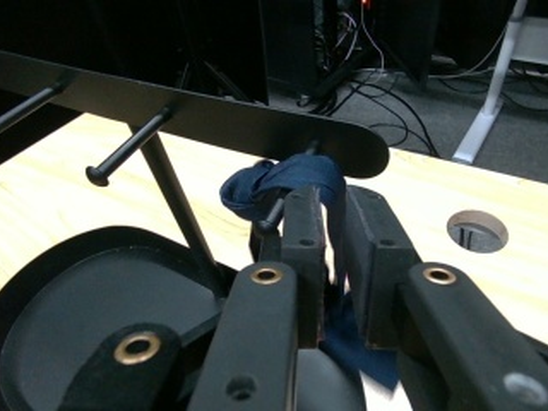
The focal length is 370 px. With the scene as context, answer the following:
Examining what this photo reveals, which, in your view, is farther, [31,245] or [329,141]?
[31,245]

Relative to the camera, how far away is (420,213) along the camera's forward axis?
0.332 metres

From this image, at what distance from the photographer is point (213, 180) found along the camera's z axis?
412 millimetres

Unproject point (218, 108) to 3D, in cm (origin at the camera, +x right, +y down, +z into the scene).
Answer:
(-2.0, -3.6, 14.0)

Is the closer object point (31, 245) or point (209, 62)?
point (31, 245)

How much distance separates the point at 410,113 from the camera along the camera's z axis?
59.90 inches

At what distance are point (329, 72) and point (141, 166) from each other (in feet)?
4.470

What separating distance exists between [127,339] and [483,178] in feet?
1.225

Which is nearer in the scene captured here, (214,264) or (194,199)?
(214,264)

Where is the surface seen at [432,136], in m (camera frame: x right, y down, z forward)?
(0.614, -0.269, 1.399)

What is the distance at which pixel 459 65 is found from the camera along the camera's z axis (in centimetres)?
169.4

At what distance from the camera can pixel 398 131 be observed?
1.450m

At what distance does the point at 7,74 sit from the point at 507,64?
1.486 m

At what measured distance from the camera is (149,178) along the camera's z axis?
433mm

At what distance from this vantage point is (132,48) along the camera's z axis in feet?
4.541

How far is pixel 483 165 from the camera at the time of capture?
1.241 metres

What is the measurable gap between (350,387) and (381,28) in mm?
1754
